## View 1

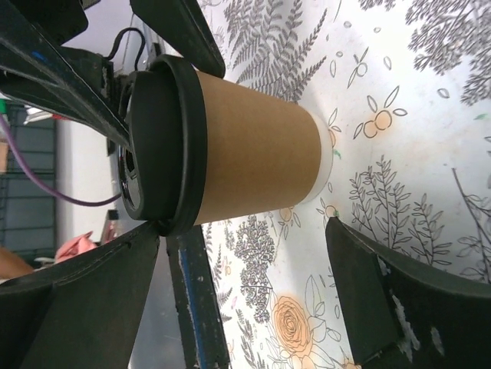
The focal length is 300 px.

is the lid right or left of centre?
left
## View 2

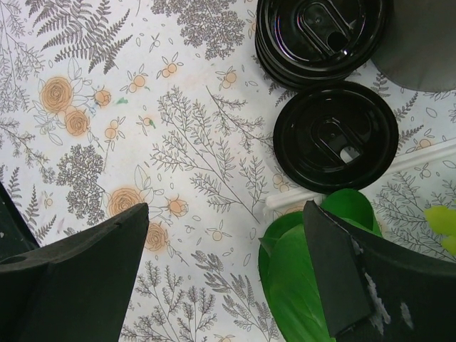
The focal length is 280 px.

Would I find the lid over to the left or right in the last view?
right
